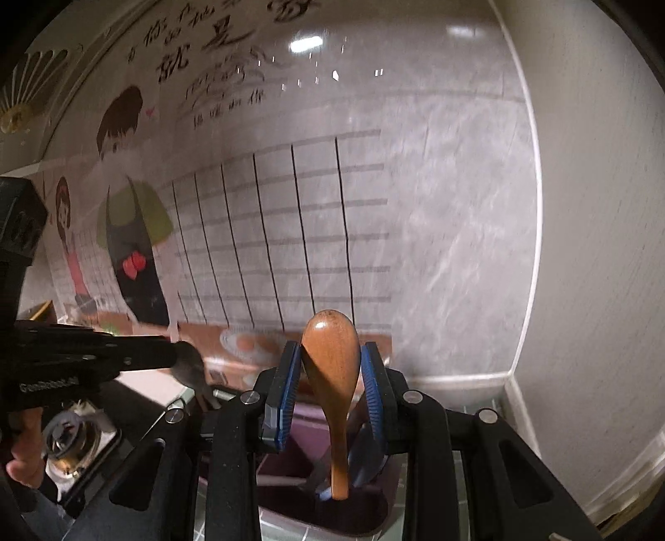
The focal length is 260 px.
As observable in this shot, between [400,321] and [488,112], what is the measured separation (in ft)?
0.707

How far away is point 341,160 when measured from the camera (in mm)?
200

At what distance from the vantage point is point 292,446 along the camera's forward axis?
0.178 metres

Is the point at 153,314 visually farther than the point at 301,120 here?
Yes

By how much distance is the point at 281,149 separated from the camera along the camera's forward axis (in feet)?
0.681

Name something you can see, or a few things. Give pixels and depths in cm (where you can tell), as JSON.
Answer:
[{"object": "corner wall", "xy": [602, 249]}, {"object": "stove burner", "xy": [71, 441]}, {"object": "purple utensil holder", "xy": [358, 515]}, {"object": "blue spoon", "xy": [366, 461], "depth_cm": 13.6}, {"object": "wooden spoon", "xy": [332, 367], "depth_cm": 11.9}]

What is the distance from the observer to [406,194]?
0.198m

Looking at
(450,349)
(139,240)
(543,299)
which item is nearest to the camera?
(543,299)

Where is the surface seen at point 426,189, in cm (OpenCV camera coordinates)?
(7.8, -7.7, 19.2)

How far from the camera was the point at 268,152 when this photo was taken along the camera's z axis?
21.1cm

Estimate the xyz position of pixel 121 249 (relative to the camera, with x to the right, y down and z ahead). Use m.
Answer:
(-0.354, -0.054, 0.321)

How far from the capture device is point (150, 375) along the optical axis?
1.240ft

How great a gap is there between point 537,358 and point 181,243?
41.4cm

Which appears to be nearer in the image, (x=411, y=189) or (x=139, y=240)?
(x=411, y=189)

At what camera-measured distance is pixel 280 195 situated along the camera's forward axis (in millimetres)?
225

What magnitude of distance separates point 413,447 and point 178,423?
0.074 metres

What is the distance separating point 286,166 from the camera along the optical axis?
0.213m

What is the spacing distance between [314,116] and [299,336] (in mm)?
225
